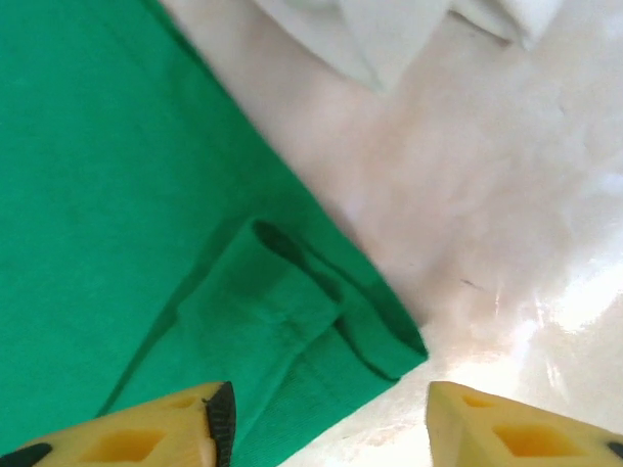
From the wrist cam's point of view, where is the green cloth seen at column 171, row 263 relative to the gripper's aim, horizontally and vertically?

left 54 mm, then up 9 mm

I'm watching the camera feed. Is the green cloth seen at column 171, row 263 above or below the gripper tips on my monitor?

above

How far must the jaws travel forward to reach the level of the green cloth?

approximately 53 mm

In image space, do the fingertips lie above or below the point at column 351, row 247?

below

